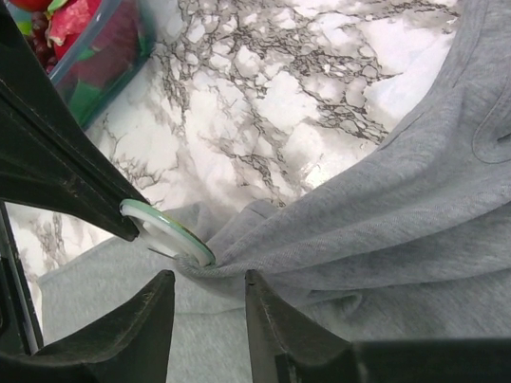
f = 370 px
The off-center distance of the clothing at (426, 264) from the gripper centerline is 114 mm to the right.
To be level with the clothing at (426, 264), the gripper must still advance 30 mm.
